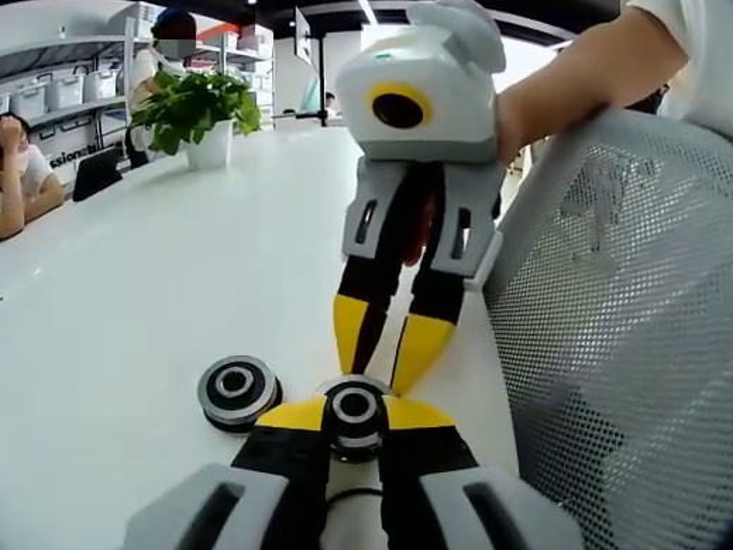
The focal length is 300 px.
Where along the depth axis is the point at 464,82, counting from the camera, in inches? 3.9 inches
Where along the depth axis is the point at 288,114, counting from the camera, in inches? 72.3 inches
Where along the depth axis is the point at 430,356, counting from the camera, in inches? 5.3 inches
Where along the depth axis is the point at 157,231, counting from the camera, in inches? 13.3 inches
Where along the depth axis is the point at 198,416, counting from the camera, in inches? 5.1 inches
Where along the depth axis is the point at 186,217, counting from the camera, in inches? 14.9 inches
